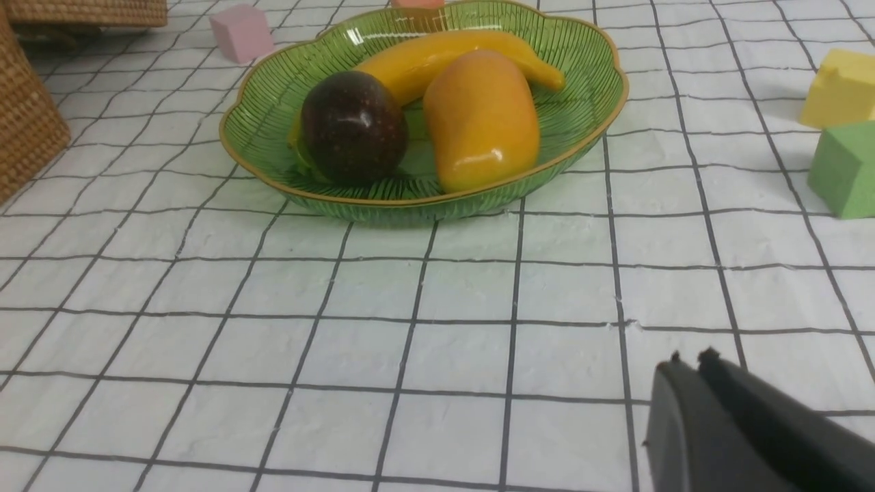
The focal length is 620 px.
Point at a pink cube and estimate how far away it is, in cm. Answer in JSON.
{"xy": [241, 31], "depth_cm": 52.3}
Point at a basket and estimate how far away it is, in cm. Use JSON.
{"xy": [35, 130], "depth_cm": 43.4}
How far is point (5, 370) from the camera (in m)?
0.303
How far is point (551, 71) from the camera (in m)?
0.427
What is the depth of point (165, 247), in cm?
35.9
